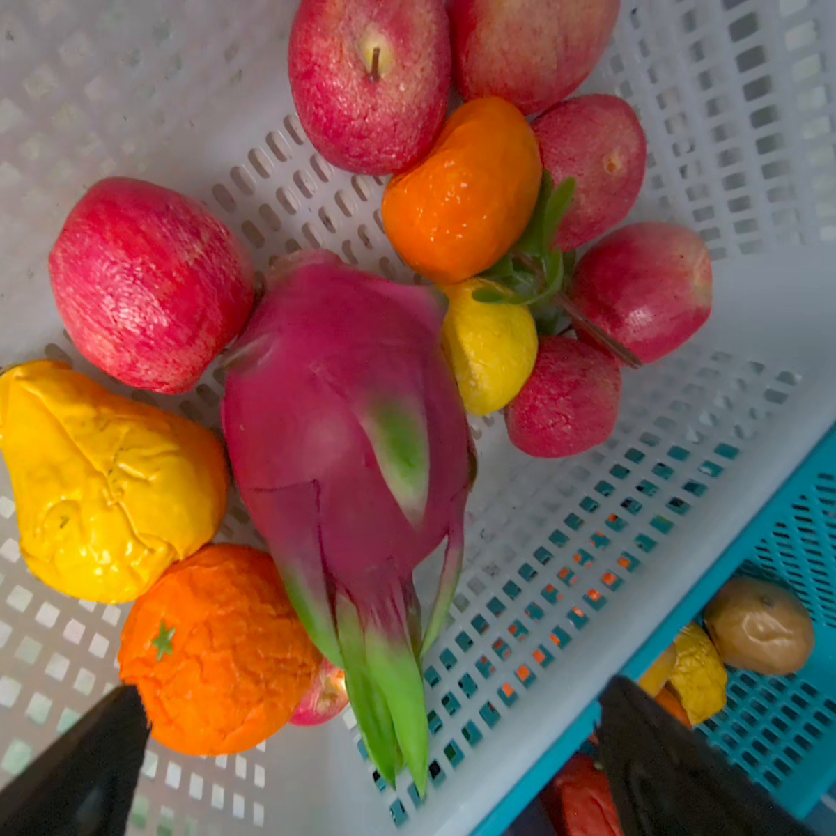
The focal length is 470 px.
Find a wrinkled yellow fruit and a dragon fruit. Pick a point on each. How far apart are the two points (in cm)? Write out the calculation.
Wrinkled yellow fruit: pixel (118, 471), depth: about 14.1 cm
Dragon fruit: pixel (345, 430), depth: about 12.8 cm
Gap across the image: about 7.0 cm
Depth gap = 14.1 - 12.8 = 1.3 cm
Straight-line distance = sqrt(gap across the image^2 + depth gap^2) = sqrt(7.0^2 + 1.3^2) = 7.1 cm
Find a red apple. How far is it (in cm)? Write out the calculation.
Location: (368, 53)
Edges: (291, 87), (448, 87)
Size in the image = 448 - 291 = 157 px
Physical size: about 5.1 cm
Distance from the camera = focal length * physical size / size in the image = 470 * 5.1 / 157 = 15.3 cm
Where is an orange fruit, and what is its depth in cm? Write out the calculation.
Location: (457, 207)
Edges: (428, 154), (518, 237)
Size in the image = sqrt((518 - 428)^2 + (237 - 154)^2) = 122 px
Physical size: about 4.1 cm
Distance from the camera = focal length * physical size / size in the image = 470 * 4.1 / 122 = 15.8 cm
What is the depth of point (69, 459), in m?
0.142
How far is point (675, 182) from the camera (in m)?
0.215
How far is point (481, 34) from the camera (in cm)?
16.0
